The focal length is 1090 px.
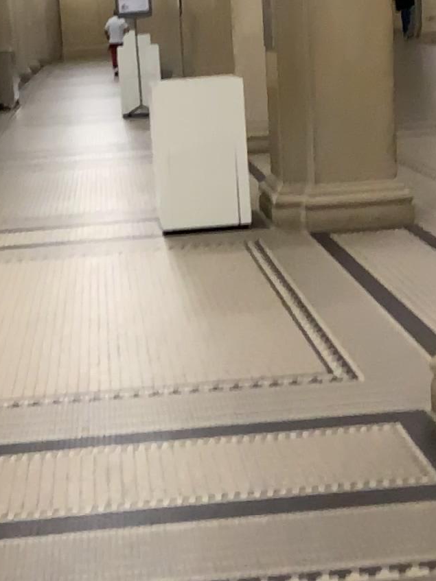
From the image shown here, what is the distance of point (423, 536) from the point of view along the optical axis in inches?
122

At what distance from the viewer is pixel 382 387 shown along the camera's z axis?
4.24 metres

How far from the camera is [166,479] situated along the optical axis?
3537 millimetres

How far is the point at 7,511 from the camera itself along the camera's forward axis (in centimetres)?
336

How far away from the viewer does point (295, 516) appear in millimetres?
3254
